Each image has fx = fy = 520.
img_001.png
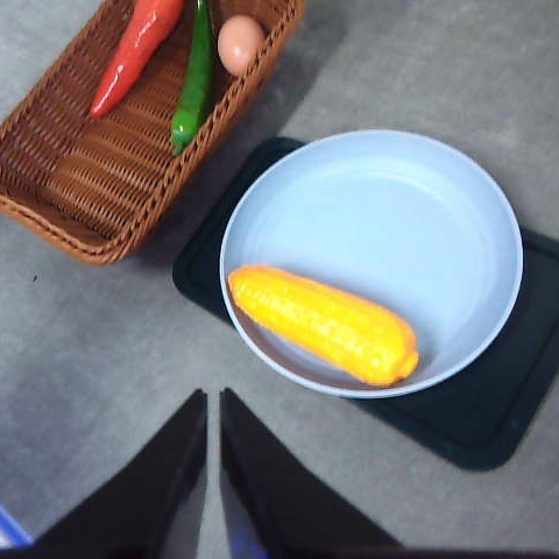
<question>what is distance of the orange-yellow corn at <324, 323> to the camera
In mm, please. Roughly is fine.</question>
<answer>332 mm</answer>
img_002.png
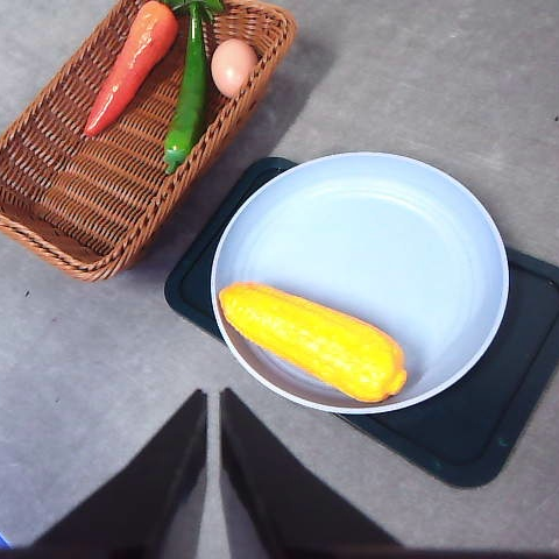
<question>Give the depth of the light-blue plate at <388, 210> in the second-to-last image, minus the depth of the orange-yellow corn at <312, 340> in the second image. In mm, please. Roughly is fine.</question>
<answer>60 mm</answer>
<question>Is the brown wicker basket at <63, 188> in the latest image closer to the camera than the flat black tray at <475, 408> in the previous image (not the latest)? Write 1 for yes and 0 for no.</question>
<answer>0</answer>
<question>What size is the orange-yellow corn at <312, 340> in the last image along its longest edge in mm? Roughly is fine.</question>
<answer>136 mm</answer>
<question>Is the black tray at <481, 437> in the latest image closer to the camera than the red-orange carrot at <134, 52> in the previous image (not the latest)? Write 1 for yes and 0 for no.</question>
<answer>1</answer>
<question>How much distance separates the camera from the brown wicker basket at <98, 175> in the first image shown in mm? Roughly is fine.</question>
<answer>485 mm</answer>
